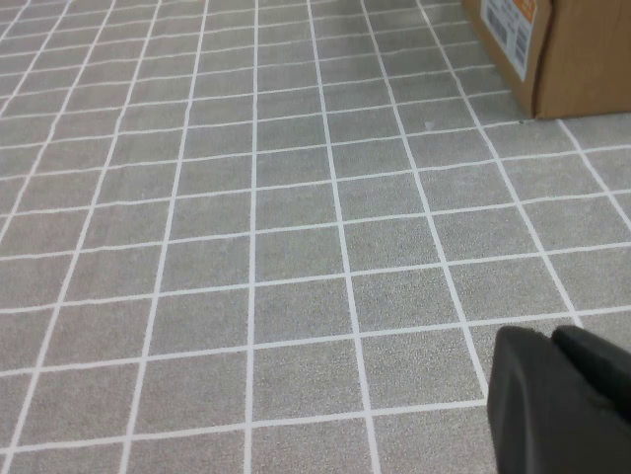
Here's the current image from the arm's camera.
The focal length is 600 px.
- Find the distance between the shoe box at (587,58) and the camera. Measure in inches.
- about 14.1 inches
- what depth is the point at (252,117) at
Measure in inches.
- about 16.5 inches
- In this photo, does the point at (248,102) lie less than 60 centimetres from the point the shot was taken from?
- yes
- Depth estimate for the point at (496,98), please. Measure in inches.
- about 16.0 inches
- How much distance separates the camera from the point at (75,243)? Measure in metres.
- about 0.339 metres
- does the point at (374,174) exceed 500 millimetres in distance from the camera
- no
